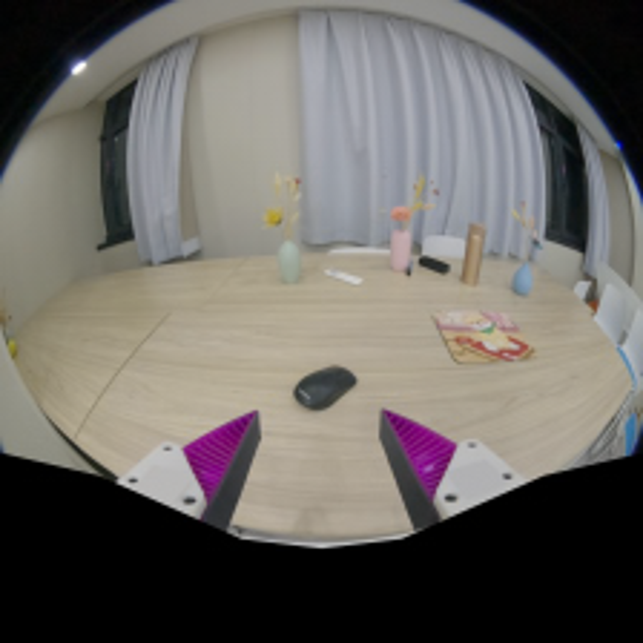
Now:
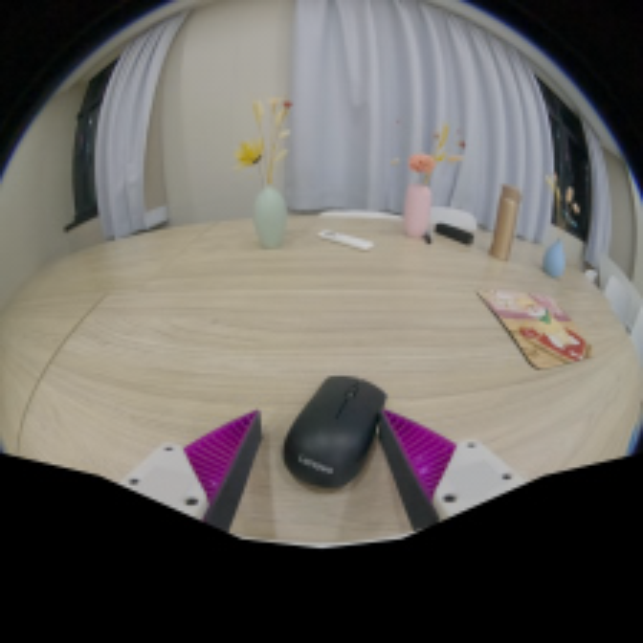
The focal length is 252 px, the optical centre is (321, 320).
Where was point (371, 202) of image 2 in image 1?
[373, 235]
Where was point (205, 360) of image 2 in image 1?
[253, 353]
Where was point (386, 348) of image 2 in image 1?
[354, 348]
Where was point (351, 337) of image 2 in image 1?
[335, 342]
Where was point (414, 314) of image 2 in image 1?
[377, 329]
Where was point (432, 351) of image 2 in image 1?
[381, 350]
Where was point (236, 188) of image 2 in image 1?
[260, 223]
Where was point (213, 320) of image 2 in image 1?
[256, 332]
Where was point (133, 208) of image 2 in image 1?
[170, 237]
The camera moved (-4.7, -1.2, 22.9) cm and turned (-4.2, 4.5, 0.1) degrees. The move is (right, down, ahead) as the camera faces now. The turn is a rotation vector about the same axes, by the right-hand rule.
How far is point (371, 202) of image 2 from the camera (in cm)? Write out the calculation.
Same point in image 1: (373, 235)
Lens distortion: too large to triangulate
Depth ≈ 101.3 cm
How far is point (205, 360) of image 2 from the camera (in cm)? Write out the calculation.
Same point in image 1: (253, 353)
Lens distortion: too large to triangulate
Depth ≈ 25.3 cm
